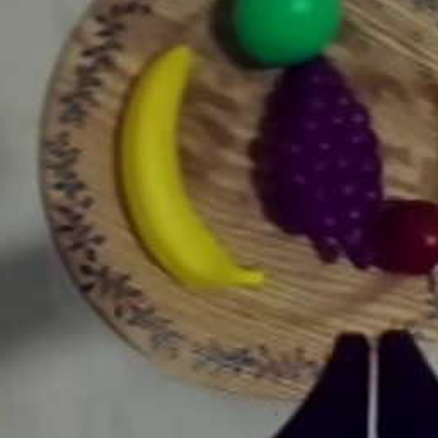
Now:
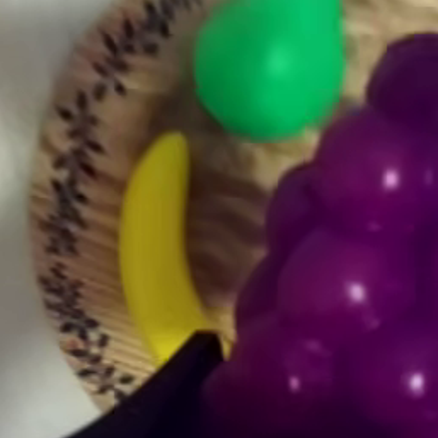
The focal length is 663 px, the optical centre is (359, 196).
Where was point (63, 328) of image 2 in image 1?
[55, 185]
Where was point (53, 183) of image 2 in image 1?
[77, 68]
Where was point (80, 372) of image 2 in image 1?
[65, 228]
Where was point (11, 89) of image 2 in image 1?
out of view
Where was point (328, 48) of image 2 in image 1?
out of view
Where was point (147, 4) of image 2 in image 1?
out of view
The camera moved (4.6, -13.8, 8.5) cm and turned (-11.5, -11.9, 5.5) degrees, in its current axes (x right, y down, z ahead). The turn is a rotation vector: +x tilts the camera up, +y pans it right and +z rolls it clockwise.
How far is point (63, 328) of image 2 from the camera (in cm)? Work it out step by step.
In image 1: (55, 185)
Lens distortion: too large to triangulate
Depth ≈ 31.2 cm
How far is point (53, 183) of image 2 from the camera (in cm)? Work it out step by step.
In image 1: (77, 68)
Lens distortion: too large to triangulate
Depth ≈ 30.2 cm
